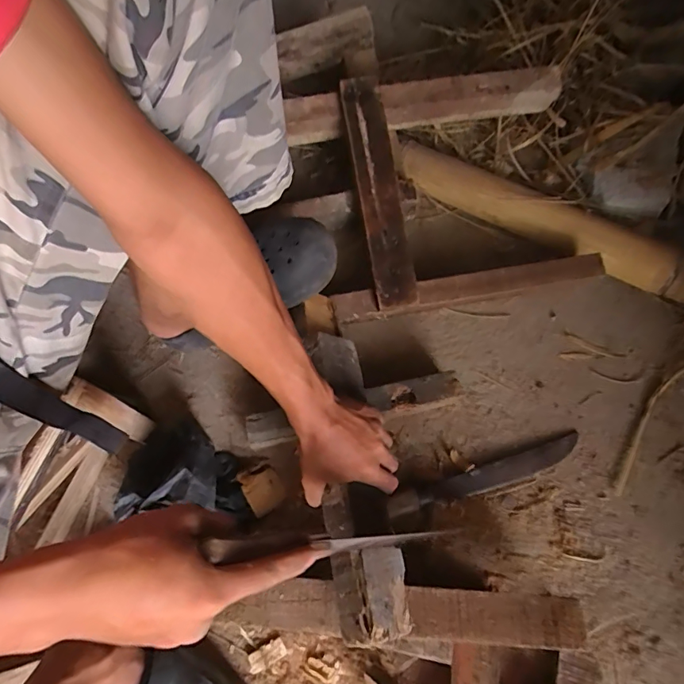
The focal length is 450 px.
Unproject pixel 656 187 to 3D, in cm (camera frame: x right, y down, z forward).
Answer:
(54.4, -26.7, 77.5)

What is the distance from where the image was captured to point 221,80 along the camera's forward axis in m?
0.331

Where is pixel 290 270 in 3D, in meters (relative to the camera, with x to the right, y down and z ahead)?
(-0.063, -0.088, 0.552)

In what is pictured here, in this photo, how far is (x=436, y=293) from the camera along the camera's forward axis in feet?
2.184

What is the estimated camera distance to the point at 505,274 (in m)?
0.672

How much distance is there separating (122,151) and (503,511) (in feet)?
1.946

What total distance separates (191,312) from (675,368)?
2.361 feet

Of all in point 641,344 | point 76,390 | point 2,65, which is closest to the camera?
point 2,65

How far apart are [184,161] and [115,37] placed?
0.069 m

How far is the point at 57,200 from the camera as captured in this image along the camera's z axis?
0.313 m

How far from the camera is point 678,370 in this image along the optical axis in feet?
2.255

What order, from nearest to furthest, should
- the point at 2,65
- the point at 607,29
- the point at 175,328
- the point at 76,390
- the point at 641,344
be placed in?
the point at 2,65
the point at 76,390
the point at 175,328
the point at 641,344
the point at 607,29

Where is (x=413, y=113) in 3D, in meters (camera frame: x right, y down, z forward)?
(0.115, -0.364, 0.714)

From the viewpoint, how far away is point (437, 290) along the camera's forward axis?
0.665 metres

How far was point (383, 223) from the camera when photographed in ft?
2.172

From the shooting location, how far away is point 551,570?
22.59 inches

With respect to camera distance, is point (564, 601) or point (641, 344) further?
point (641, 344)

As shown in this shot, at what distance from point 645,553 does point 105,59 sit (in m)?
0.760

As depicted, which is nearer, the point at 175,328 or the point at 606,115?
the point at 175,328

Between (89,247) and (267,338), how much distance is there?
0.492 feet

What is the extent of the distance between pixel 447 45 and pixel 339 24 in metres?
0.255

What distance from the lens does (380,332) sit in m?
0.720

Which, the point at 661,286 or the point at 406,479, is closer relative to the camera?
the point at 406,479
